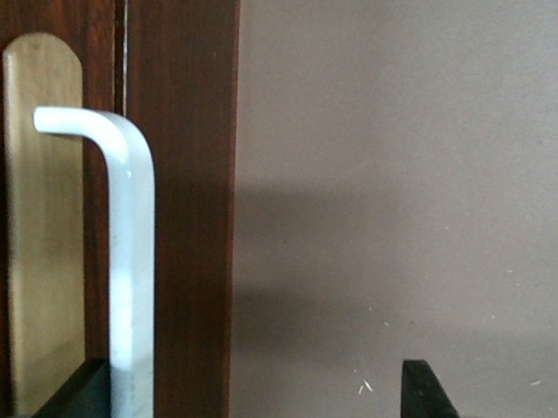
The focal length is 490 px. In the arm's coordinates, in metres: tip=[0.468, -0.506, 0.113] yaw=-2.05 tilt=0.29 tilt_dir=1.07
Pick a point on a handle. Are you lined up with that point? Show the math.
Handle: pixel (123, 146)
Where the gripper would land: (330, 292)
Gap right in the picture ≈ -0.026 m
Gap up in the picture ≈ 0.080 m
Picture right, in the arm's axes = (cos(yaw), sin(yaw)) = (cos(-2.05), sin(-2.05)) = (-0.461, -0.887)
Picture up, in the arm's axes = (-sin(yaw), cos(yaw)) = (0.887, -0.461)
Move = gap right · picture right + gap up · picture up = -0.026 · (-0.461, -0.887) + 0.080 · (0.887, -0.461) = (0.083, -0.014) m
Goal = tip + move = (0.468, -0.506) + (0.083, -0.014) = (0.551, -0.520) m
Length of the move = √(0.083² + (-0.014)²) = 0.084 m
Lined up (within 0.02 m)? 0.084 ≥ 0.02, so no
